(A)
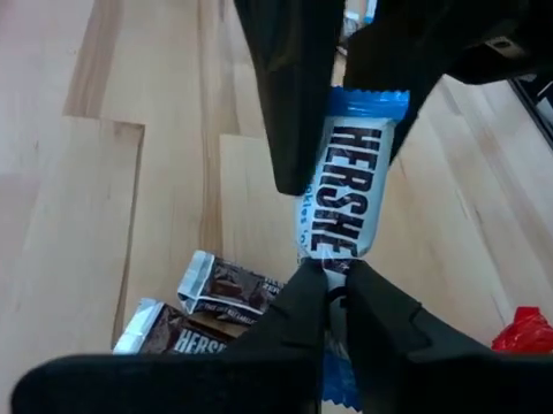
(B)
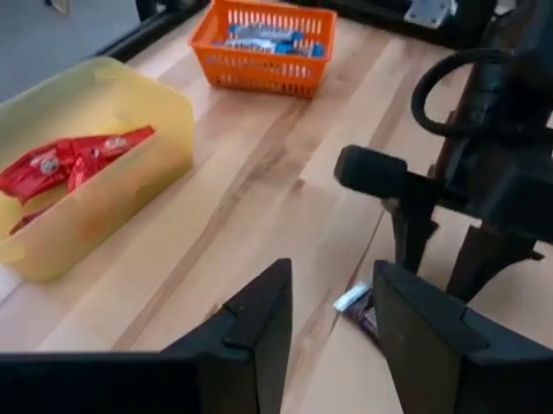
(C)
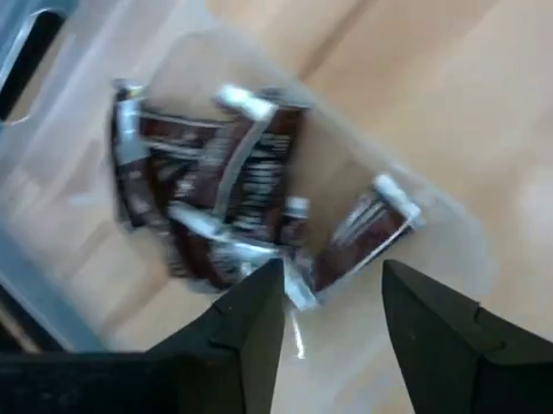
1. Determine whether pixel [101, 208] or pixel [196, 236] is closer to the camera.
pixel [196, 236]
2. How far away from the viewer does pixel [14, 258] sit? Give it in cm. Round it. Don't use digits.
twenty-six centimetres
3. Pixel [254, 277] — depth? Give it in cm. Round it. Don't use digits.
nine centimetres
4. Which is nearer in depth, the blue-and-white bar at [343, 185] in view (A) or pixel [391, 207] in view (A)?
the blue-and-white bar at [343, 185] in view (A)
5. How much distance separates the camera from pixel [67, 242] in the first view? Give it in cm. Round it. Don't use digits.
eighteen centimetres
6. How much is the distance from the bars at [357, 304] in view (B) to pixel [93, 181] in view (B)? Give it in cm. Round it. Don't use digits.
twenty-one centimetres
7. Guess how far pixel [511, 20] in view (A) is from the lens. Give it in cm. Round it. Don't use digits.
eleven centimetres
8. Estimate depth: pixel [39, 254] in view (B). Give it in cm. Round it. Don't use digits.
twenty-six centimetres
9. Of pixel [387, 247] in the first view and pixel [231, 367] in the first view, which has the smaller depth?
pixel [231, 367] in the first view
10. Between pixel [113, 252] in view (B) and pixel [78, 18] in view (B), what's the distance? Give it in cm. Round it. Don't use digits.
two hundred fifty-two centimetres
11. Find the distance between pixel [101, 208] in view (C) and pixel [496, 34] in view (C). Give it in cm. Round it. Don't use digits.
twenty-four centimetres
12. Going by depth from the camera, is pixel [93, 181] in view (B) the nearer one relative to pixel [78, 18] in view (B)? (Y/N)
Y
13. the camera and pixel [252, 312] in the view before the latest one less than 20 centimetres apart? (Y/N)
Y
